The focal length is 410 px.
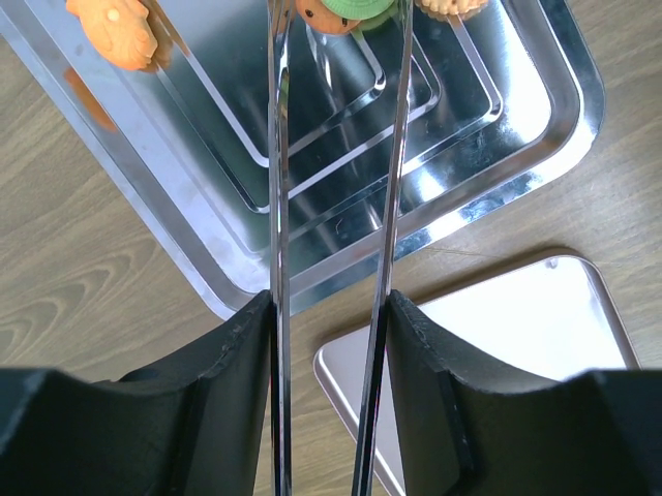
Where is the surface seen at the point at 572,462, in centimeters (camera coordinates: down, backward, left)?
(2.0, -3.8, -2.3)

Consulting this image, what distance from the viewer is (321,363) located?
28.9 centimetres

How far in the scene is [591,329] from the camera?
24.6cm

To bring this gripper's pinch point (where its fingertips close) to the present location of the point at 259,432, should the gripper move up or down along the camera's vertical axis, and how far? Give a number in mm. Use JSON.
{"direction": "down", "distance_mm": 35}

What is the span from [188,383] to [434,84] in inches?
7.94

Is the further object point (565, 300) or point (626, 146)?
point (565, 300)

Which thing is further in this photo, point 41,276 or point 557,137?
point 41,276

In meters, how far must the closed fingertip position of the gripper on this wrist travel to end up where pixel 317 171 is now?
0.115

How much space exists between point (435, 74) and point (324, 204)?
0.095 metres

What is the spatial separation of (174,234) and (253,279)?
0.060 metres

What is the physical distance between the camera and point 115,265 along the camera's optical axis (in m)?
0.294

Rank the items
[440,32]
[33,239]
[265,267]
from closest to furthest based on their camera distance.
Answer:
1. [440,32]
2. [265,267]
3. [33,239]

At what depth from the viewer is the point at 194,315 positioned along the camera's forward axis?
0.296 meters

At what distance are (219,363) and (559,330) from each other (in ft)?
0.770

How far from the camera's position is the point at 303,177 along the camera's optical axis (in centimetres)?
24.6

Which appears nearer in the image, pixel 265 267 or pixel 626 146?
pixel 626 146

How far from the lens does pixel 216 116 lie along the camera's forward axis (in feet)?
0.795

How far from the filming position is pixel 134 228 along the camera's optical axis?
280 mm

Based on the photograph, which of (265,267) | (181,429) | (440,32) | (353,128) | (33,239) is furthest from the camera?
(33,239)

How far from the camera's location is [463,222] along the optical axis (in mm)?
228

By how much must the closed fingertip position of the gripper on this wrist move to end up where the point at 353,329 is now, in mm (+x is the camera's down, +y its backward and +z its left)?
(35, -125, -15)

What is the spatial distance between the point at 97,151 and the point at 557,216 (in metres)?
0.281

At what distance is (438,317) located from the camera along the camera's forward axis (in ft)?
0.857

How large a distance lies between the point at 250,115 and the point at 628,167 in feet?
0.692

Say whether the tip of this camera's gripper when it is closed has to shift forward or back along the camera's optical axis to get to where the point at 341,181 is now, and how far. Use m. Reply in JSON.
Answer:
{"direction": "forward", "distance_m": 0.093}

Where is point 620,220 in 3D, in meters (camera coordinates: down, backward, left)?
(-0.017, -0.223, -0.159)

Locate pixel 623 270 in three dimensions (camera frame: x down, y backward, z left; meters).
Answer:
(0.011, -0.232, -0.167)
